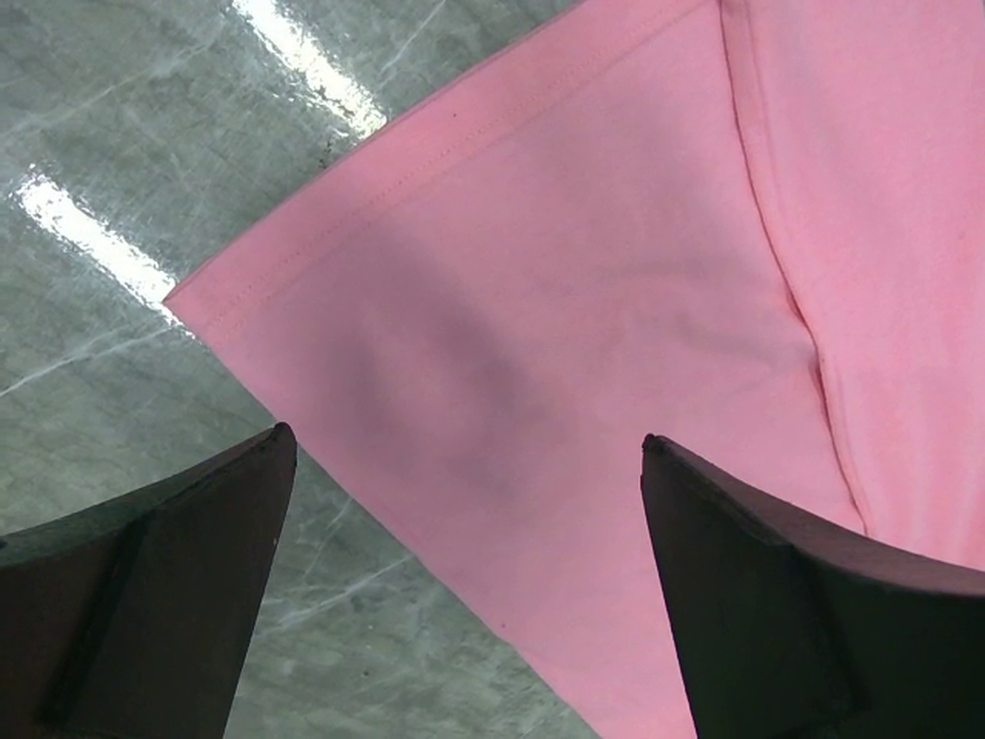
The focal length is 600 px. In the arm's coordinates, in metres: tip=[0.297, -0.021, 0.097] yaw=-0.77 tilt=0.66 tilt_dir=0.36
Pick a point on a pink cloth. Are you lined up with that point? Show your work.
Pink cloth: at (617, 239)
Going straight down, the gripper lands at: (403, 356)
Offset right in the picture: about 0.086 m
Offset up in the picture: about 0.043 m
Picture right, in the arm's axes = (cos(yaw), sin(yaw)) = (cos(-0.77), sin(-0.77)) = (0.718, -0.696)
Picture up, in the arm's axes = (-sin(yaw), cos(yaw)) = (0.696, 0.718)
Move = offset right * picture right + offset up * picture up = 0.086 * (0.718, -0.696) + 0.043 * (0.696, 0.718) = (0.092, -0.029) m
Target = tip + move = (0.297, -0.021) + (0.092, -0.029) = (0.389, -0.050) m
Distance to move = sqrt(0.092^2 + (-0.029)^2) = 0.096 m
Lined up (within 0.02 m)? 0.096 >= 0.02, so no
